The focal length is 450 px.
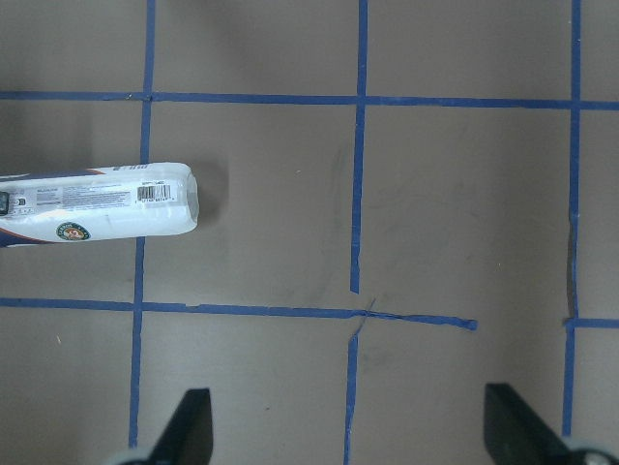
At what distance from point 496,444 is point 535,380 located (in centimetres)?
41.7

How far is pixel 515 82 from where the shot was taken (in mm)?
494

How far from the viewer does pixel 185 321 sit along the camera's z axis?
0.508m

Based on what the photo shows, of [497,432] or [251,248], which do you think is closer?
[497,432]

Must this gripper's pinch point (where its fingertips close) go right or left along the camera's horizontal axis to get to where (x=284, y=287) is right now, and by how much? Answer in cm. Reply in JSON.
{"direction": "left", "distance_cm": 4.1}

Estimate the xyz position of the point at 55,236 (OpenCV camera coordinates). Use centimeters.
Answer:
(-25.7, 0.3, 45.2)

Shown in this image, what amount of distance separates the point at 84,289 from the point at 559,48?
0.595 m

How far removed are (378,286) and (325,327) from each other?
0.075m

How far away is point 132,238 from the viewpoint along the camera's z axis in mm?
510

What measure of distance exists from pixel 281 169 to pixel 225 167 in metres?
0.063

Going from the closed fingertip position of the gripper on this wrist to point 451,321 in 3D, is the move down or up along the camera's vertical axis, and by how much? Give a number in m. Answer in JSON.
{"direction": "down", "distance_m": 0.039}

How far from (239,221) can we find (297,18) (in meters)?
0.236

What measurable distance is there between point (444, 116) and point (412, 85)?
49mm

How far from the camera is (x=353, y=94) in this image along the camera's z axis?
50.0 cm

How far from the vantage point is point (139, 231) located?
45.7 centimetres

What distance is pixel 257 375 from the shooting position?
0.505 metres

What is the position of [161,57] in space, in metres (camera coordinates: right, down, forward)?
(-0.170, -0.199, 0.508)

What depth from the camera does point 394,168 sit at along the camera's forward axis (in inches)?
19.64

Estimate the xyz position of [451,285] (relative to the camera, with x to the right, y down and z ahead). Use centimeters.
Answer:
(15.5, 5.7, 49.7)

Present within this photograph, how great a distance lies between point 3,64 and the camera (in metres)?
0.514

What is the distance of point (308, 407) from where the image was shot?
0.503 metres

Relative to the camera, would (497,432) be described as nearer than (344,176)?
Yes

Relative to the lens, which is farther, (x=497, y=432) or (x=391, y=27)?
(x=391, y=27)

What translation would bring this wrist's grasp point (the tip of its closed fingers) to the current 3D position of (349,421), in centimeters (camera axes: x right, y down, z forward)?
(3.1, 15.2, 34.1)

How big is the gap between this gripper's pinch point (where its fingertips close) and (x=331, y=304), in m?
0.342
